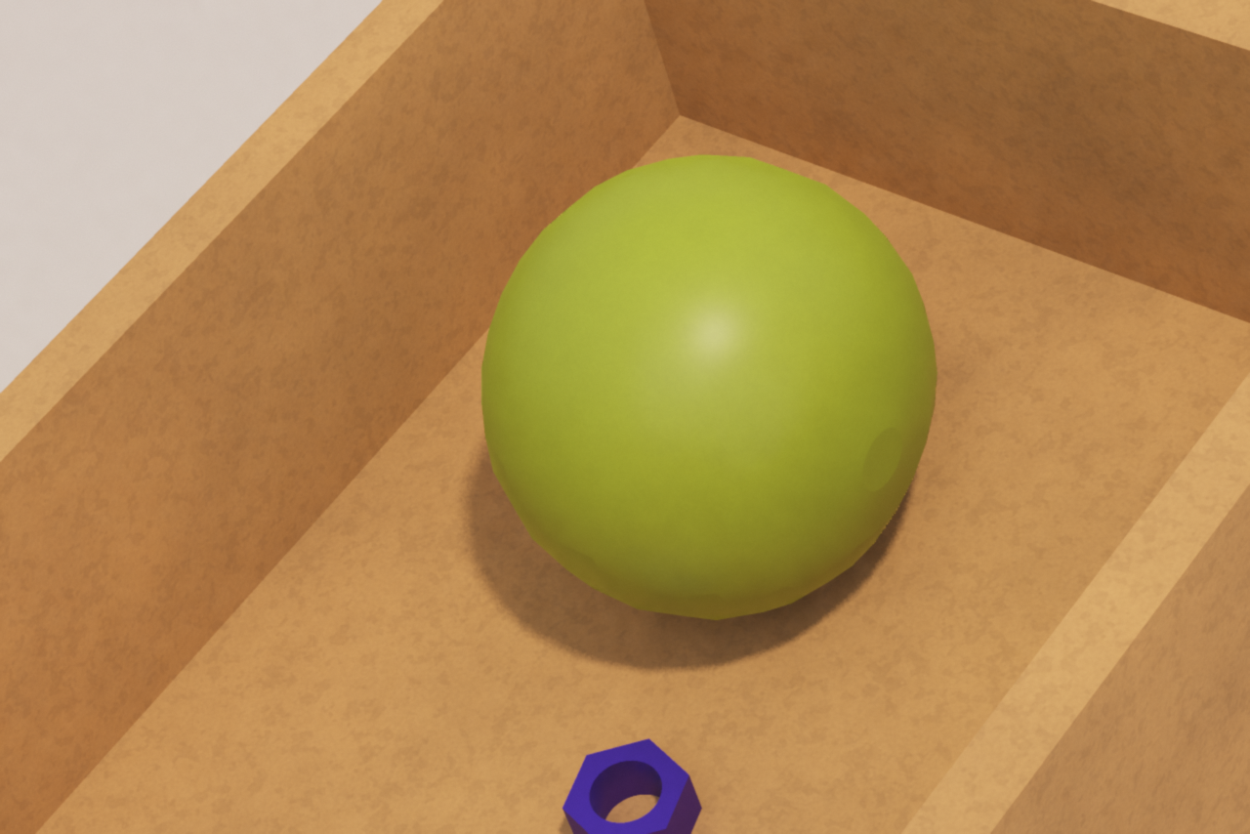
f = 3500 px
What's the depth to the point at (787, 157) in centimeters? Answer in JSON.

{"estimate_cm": 69.3}

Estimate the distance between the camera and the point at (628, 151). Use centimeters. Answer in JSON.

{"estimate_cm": 69.9}

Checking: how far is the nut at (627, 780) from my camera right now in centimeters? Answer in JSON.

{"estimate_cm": 59.7}

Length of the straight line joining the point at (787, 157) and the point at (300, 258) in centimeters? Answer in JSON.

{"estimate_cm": 11.3}

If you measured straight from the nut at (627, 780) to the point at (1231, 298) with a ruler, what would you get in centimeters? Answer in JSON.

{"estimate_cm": 14.3}

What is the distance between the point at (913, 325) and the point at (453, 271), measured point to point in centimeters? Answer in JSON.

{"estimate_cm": 11.4}

